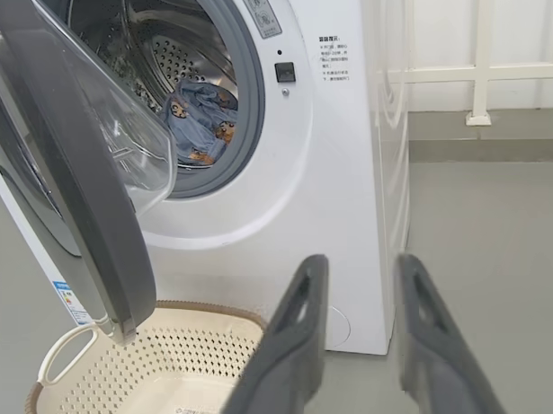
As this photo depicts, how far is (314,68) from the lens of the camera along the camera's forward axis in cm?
44.0

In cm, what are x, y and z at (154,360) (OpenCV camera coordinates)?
(-18.5, 23.4, 71.3)

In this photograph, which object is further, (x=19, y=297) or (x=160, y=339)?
(x=19, y=297)

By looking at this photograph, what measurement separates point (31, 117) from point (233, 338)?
46.1 centimetres

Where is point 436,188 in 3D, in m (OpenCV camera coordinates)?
(0.391, -0.046, 1.052)

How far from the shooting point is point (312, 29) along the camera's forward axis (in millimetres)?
420

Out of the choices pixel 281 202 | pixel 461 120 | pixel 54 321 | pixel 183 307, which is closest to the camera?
pixel 281 202

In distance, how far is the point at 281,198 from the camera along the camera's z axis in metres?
0.549

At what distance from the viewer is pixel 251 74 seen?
1.581ft

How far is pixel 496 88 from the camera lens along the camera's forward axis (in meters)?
1.195

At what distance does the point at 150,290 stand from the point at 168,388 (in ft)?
1.410

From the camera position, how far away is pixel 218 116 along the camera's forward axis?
68.4 centimetres

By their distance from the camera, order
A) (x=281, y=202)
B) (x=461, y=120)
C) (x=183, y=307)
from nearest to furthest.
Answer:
(x=281, y=202), (x=183, y=307), (x=461, y=120)

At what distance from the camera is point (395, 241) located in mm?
675

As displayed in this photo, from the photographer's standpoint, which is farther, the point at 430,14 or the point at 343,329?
the point at 430,14

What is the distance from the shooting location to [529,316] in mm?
658

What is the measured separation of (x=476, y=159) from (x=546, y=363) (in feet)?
2.183

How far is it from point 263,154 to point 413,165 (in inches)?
29.48

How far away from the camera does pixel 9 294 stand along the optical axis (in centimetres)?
102.1

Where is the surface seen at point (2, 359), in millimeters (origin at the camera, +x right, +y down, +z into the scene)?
(-474, 266, 841)

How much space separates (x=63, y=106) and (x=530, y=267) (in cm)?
77.3

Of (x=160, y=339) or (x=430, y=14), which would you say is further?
(x=430, y=14)

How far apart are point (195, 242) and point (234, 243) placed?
6.6cm
